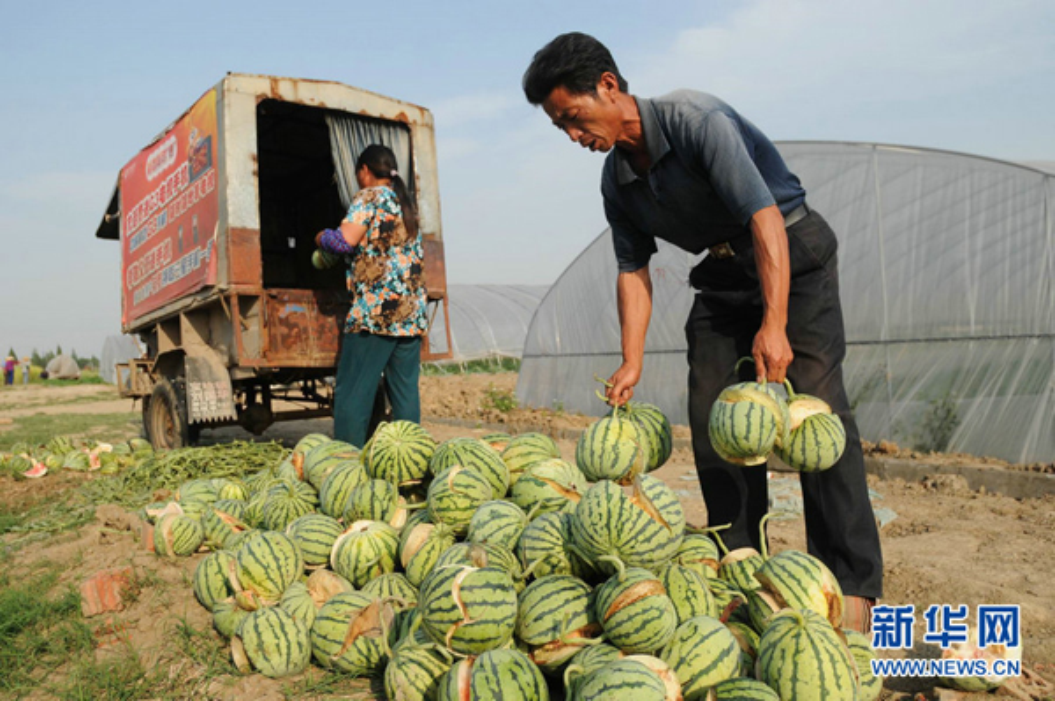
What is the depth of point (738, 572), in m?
2.336
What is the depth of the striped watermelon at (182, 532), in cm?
347.9
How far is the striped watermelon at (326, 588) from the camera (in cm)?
260.7
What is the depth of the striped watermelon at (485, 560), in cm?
216.4
